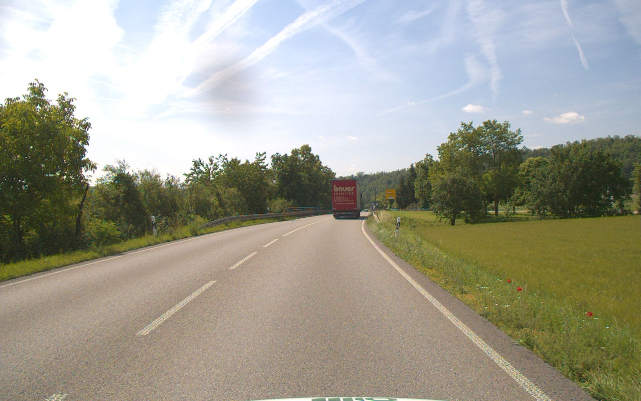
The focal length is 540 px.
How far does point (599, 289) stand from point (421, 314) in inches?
425

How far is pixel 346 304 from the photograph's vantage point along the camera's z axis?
800 centimetres

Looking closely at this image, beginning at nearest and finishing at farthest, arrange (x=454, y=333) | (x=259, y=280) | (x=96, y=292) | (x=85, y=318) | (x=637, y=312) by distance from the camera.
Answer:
(x=454, y=333) < (x=85, y=318) < (x=96, y=292) < (x=259, y=280) < (x=637, y=312)

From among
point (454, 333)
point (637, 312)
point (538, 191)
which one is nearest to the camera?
point (454, 333)

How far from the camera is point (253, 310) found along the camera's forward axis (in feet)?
24.3

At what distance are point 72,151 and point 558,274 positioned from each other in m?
17.6

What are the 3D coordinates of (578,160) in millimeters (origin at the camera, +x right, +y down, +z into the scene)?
(31280, -4362, 66790)

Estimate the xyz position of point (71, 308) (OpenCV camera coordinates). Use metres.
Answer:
(-3.61, 1.51, 7.66)

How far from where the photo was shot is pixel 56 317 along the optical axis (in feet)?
23.2

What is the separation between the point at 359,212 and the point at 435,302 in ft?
188

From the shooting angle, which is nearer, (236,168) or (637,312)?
(637,312)

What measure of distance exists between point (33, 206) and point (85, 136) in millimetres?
3398

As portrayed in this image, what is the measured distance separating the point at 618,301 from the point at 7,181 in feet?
58.0

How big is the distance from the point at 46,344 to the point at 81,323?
37.8 inches

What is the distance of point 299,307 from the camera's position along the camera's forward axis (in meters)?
7.68

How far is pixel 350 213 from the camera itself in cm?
5466

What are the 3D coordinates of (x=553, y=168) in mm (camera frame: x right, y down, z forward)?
(30131, -3614, 71378)

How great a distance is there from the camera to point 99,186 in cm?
2561

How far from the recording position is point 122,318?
273 inches

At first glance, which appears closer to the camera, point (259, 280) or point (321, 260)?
point (259, 280)

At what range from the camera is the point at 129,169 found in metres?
27.5

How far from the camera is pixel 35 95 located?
1741cm

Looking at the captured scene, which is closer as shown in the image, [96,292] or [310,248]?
[96,292]
